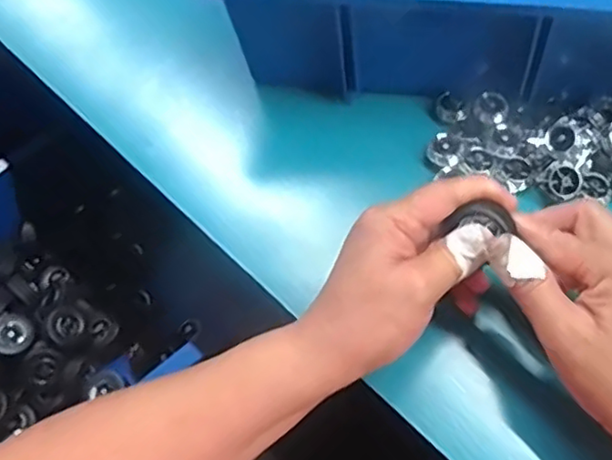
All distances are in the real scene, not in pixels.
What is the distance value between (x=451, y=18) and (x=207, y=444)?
27.8 centimetres

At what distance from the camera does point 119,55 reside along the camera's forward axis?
42.72 inches

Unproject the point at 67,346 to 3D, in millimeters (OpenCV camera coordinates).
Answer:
(-212, 103, 631)

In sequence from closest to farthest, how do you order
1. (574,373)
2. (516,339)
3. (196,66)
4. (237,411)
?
(574,373)
(237,411)
(516,339)
(196,66)

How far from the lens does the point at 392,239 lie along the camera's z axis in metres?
0.322

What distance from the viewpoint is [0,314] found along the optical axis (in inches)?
25.00

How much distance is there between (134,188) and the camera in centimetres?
73.6

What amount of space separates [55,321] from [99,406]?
0.999ft

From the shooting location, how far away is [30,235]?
69.8 cm

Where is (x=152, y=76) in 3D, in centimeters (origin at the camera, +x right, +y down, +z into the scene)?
(-25.8, -26.7, 111.1)

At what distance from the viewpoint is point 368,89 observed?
46.0cm

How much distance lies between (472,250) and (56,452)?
0.221 metres

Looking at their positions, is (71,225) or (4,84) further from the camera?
(4,84)

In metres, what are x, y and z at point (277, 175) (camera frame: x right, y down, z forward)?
(-0.022, -0.048, 0.544)

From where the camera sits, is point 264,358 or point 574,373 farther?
point 264,358

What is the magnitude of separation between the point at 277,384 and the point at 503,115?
0.247 m

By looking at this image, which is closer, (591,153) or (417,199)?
(417,199)

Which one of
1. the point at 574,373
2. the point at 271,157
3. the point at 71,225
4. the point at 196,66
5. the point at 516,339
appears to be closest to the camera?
the point at 574,373

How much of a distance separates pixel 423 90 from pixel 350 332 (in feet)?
0.732

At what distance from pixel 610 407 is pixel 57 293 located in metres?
0.519

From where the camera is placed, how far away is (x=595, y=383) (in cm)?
28.4

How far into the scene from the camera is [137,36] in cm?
108.2

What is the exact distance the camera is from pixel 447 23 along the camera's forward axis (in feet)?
1.262
